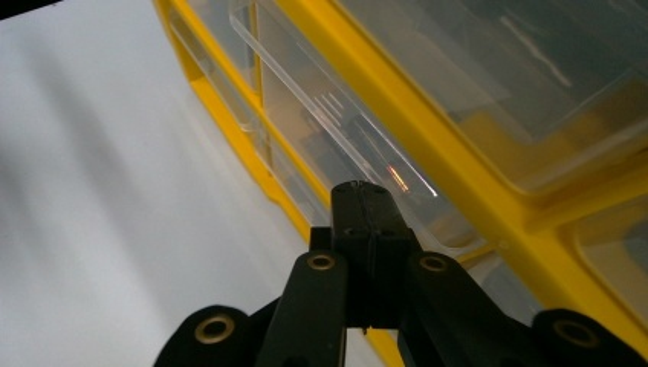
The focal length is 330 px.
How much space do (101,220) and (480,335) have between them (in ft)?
1.011

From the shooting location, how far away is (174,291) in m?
0.261

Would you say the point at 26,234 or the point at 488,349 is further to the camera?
the point at 26,234

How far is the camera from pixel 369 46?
90 mm

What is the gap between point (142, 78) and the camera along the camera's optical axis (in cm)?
33.6

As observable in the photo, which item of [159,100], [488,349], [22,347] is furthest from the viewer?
[159,100]

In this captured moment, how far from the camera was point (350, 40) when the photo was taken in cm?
9.1

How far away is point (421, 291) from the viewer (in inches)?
2.64

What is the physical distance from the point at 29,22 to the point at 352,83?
43.1 centimetres

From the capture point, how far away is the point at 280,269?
0.275 m

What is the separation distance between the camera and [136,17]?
0.366m

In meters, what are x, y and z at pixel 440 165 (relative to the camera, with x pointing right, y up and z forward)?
(0.029, 0.004, 0.083)

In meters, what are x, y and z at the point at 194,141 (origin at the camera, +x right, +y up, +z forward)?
(-0.122, 0.040, 0.315)

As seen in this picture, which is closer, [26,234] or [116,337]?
[116,337]

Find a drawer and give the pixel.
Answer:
[336, 138]

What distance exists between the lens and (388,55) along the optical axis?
0.286 ft

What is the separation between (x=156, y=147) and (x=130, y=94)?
0.227 feet

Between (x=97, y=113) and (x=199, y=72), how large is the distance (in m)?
0.109
